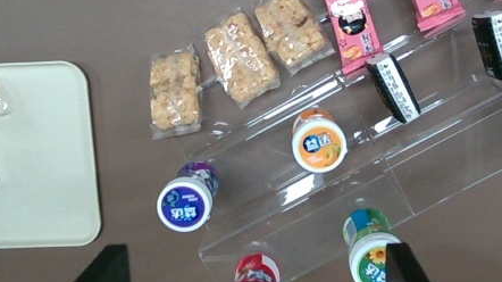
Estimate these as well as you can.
| forward gripper travel left to the green gum at (374, 251) (centimeters) | 23.0 |
